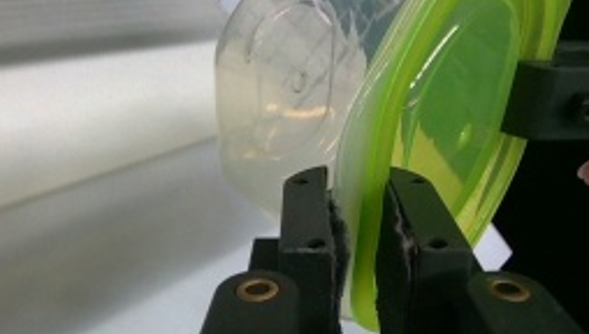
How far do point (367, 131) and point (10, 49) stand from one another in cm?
29.5

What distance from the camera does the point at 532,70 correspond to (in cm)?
14.4

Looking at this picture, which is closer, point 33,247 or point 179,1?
point 33,247

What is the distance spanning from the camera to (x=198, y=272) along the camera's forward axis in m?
0.320

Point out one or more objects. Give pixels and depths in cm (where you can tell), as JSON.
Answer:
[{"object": "clear plastic tub", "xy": [302, 91]}, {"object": "lime-green lid", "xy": [462, 91], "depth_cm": 14.7}]

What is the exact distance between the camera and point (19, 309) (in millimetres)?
252

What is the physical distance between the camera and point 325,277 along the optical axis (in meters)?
0.077

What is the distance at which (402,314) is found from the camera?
0.077 metres

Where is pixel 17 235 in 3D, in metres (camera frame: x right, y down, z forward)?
(-0.149, 0.037, 0.271)

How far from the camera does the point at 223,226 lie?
1.150 ft

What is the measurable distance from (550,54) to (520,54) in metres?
0.014

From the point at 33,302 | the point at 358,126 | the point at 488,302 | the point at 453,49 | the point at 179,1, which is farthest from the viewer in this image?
the point at 179,1

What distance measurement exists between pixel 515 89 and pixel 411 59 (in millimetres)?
71

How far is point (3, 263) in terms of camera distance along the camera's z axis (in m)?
0.260

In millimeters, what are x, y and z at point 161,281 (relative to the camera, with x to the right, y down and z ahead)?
(-80, 69, 302)

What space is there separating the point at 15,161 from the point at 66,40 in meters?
0.103

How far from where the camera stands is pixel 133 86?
0.353 m

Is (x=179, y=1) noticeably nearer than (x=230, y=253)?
No
